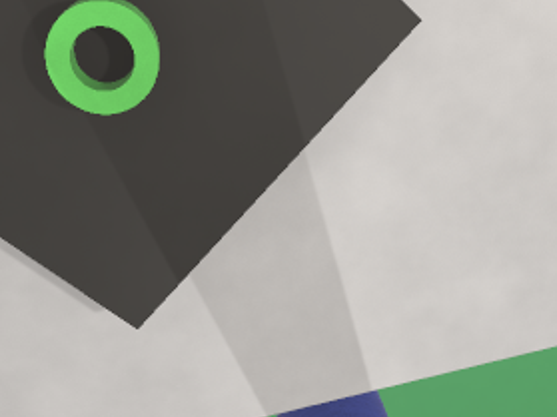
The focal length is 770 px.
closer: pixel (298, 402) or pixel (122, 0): Pixel (122, 0)
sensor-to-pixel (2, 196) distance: 16.6 in
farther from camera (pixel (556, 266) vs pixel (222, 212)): Pixel (556, 266)
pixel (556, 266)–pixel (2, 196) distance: 14.3 in
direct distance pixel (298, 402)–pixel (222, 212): 7.1 in
